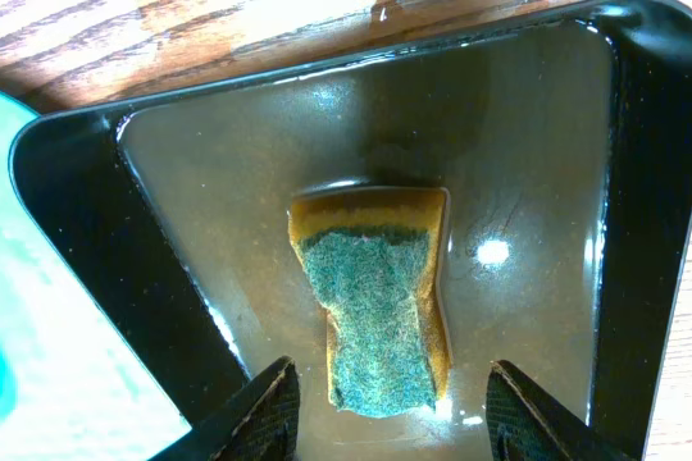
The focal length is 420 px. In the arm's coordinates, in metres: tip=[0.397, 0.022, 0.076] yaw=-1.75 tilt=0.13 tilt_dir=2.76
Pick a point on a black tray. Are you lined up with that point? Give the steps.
Black tray: pixel (80, 192)
Going straight down, the gripper lands at: (395, 252)
Error right in the image ≈ -0.105 m
Error up in the image ≈ 0.017 m
Image right, in the arm's axes = (cos(yaw), sin(yaw)) = (cos(-1.75), sin(-1.75)) = (-0.178, -0.984)
Image up, in the arm's axes = (-sin(yaw), cos(yaw)) = (0.984, -0.178)
Move = error right × image right + error up × image up = -0.105 × (-0.178, -0.984) + 0.017 × (0.984, -0.178) = (0.035, 0.100) m
Target = tip + move = (0.397, 0.022) + (0.035, 0.100) = (0.432, 0.122) m
Length of the move = √(0.035² + 0.100²) = 0.106 m
Lined up (within 0.02 m)? 0.106 ≥ 0.02, so no
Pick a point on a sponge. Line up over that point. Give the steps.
Sponge: pixel (364, 231)
Going straight down, the gripper lands at: (395, 252)
Error right in the image ≈ -0.010 m
Error up in the image ≈ 0.006 m
Image right, in the arm's axes = (cos(yaw), sin(yaw)) = (cos(-1.75), sin(-1.75)) = (-0.178, -0.984)
Image up, in the arm's axes = (-sin(yaw), cos(yaw)) = (0.984, -0.178)
Move = error right × image right + error up × image up = -0.010 × (-0.178, -0.984) + 0.006 × (0.984, -0.178) = (0.008, 0.009) m
Target = tip + move = (0.397, 0.022) + (0.008, 0.009) = (0.405, 0.031) m
Length of the move = √(0.008² + 0.009²) = 0.012 m
Already lined up (within 0.02 m)? 0.012 < 0.02, so yes
